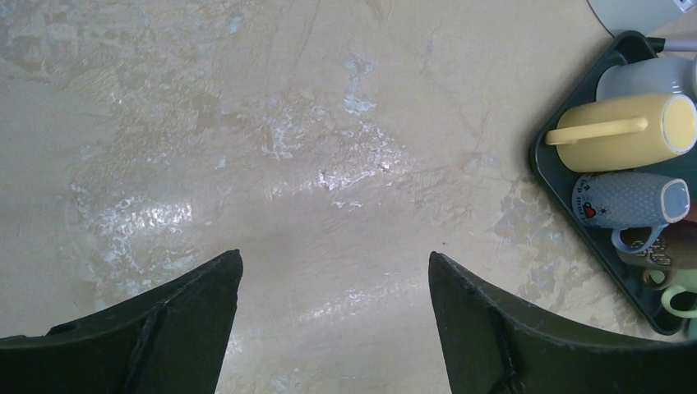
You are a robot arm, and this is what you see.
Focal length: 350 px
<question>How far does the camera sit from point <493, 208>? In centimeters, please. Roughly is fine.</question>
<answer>About 39 cm</answer>
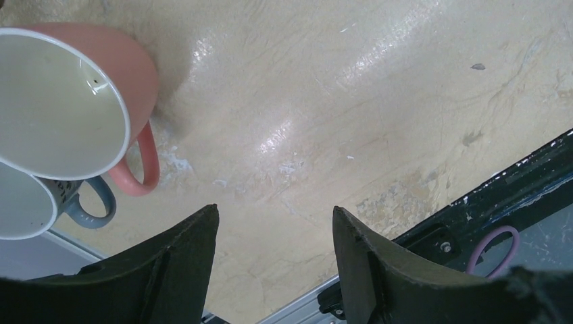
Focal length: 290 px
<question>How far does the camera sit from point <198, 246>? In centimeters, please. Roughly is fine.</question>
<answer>About 11 cm</answer>
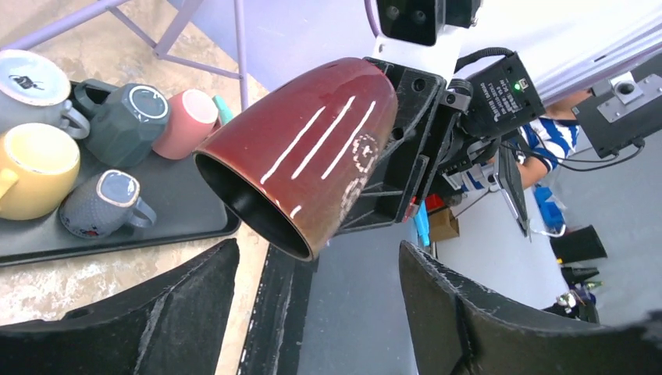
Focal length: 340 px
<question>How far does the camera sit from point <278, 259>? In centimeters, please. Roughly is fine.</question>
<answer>About 63 cm</answer>
